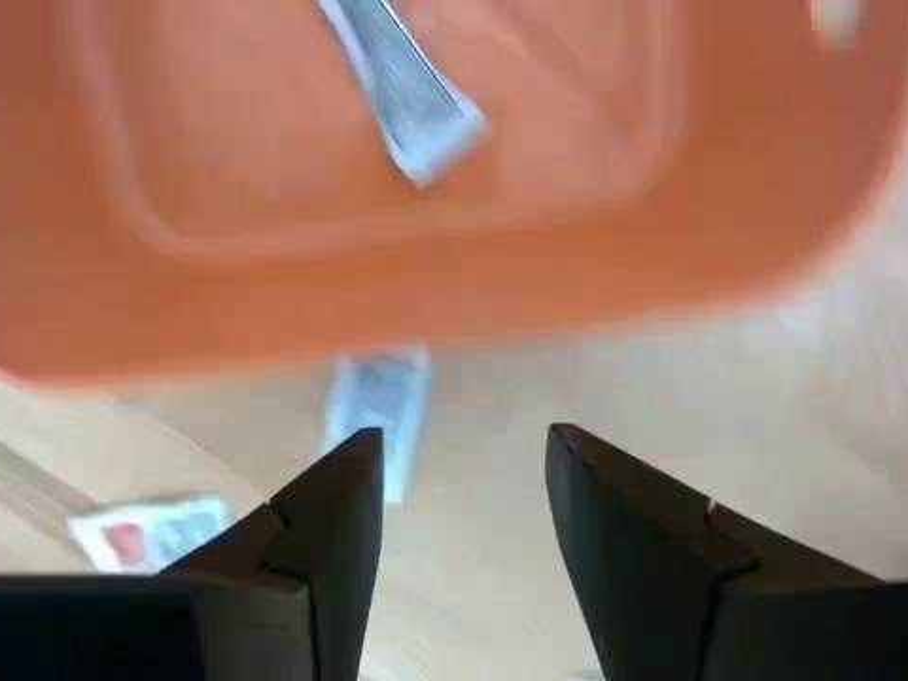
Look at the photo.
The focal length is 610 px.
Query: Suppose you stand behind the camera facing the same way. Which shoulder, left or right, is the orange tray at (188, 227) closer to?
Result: left
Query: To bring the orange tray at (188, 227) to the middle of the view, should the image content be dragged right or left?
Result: right
